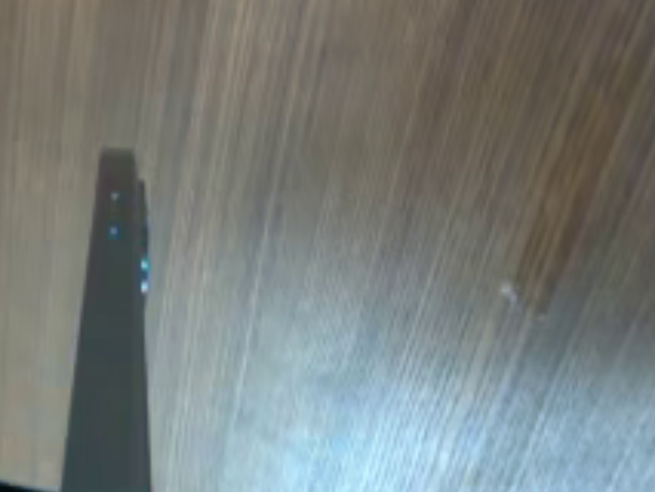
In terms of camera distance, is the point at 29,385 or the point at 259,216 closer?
the point at 259,216

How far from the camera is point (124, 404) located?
92 mm

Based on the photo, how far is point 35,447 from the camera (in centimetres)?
52.7

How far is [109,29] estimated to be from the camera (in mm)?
434

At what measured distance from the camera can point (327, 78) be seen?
0.397 m

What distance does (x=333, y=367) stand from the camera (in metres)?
0.428

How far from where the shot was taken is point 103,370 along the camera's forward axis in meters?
0.097

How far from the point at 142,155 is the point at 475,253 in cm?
15.1

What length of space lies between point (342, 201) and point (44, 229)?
0.528ft

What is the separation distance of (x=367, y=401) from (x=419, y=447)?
0.091 feet

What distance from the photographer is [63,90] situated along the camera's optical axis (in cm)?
45.4

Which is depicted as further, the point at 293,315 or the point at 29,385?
the point at 29,385

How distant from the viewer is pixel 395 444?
16.71 inches

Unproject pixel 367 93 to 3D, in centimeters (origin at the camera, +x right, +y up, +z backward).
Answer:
(1.2, 5.6, -39.2)

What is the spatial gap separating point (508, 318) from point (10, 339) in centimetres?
26.4

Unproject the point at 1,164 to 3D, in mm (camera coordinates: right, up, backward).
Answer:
(-161, 42, -482)

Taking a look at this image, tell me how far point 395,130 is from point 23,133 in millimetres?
188

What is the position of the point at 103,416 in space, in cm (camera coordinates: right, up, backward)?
(-2.1, -1.6, -9.1)

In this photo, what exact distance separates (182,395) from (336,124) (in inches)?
6.03

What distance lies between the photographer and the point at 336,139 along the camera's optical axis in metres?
0.401
